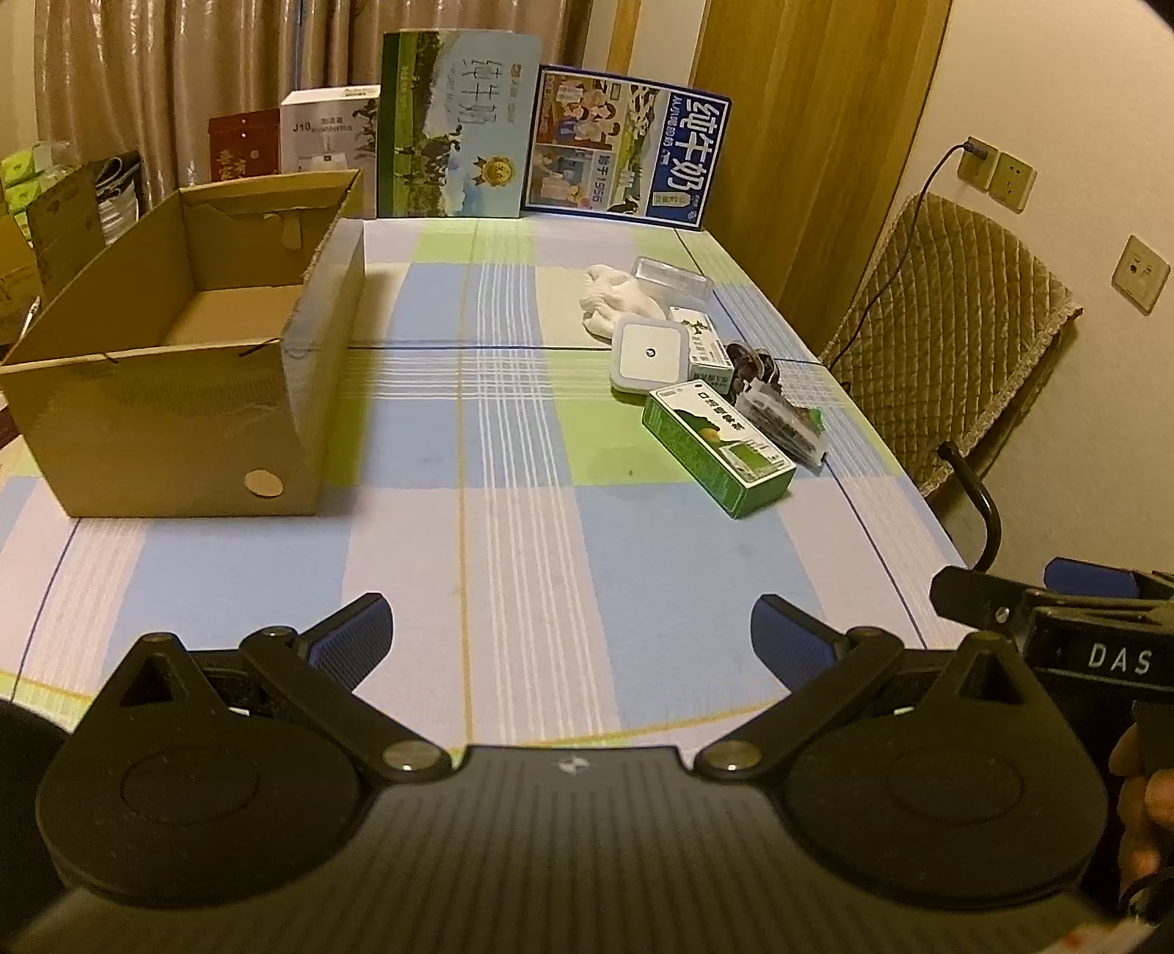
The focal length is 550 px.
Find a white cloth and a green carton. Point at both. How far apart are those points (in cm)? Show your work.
White cloth: at (613, 293), depth ~ 49.6 cm
Green carton: at (727, 455), depth ~ 37.1 cm
Gap across the image ~ 17.0 cm
Depth gap = 49.6 - 37.1 = 12.5 cm
Distance = sqrt(gap across the image**2 + depth gap**2) = sqrt(17.0**2 + 12.5**2) = 21.1 cm
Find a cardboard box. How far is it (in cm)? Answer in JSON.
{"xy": [173, 385], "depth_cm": 22.6}
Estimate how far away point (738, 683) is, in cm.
27.9
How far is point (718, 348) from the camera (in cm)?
46.8
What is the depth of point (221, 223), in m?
0.44
